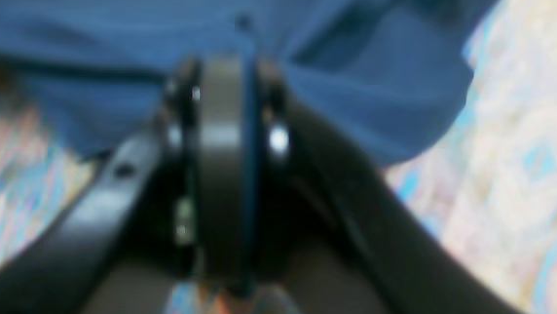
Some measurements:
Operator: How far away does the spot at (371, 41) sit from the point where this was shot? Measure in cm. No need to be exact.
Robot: 38cm
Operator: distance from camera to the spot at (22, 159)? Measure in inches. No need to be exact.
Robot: 16in
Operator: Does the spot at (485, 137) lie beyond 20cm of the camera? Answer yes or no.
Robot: yes
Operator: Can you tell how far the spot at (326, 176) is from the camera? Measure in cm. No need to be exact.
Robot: 8cm
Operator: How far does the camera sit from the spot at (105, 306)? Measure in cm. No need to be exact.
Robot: 7cm
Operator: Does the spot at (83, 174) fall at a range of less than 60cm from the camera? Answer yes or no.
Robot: yes
